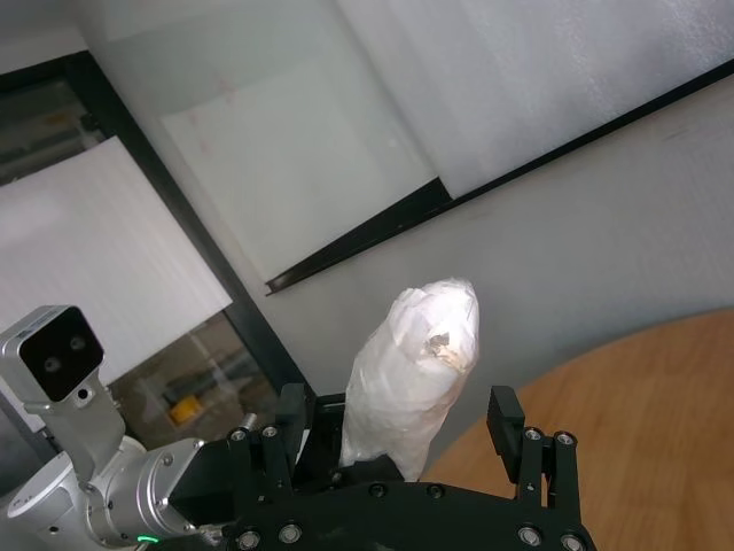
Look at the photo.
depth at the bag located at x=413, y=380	0.17 meters
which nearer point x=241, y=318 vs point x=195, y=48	point x=195, y=48
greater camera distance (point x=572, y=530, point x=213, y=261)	point x=213, y=261
